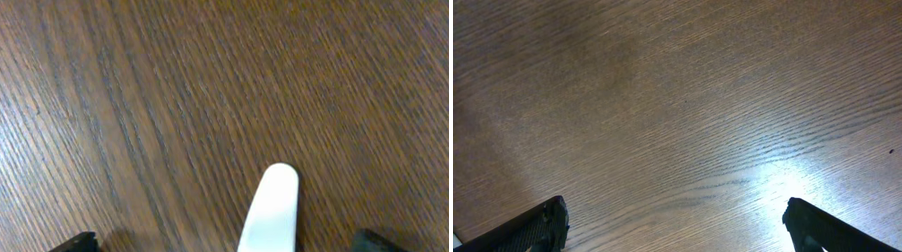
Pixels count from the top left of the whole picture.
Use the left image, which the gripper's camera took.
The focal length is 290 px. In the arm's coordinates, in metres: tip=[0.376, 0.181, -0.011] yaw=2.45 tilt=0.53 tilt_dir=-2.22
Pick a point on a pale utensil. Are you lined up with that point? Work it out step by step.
Pale utensil: pixel (267, 233)
Where the gripper would land: (225, 241)
Offset right in the picture: about 0.015 m
Offset up in the picture: about 0.004 m
Picture right, in the arm's axes = (cos(yaw), sin(yaw)) = (cos(2.45), sin(2.45)) = (-0.770, 0.638)
Picture up, in the arm's axes = (-sin(yaw), cos(yaw)) = (-0.638, -0.770)
Move = offset right * picture right + offset up * picture up = 0.015 * (-0.770, 0.638) + 0.004 * (-0.638, -0.770) = (-0.014, 0.006) m
Goal = tip + move = (0.376, 0.181) + (-0.014, 0.006) = (0.362, 0.187) m
Distance to move = sqrt((-0.014)^2 + 0.006^2) = 0.015 m
Lined up (within 0.02 m)? 0.015 < 0.02, so yes
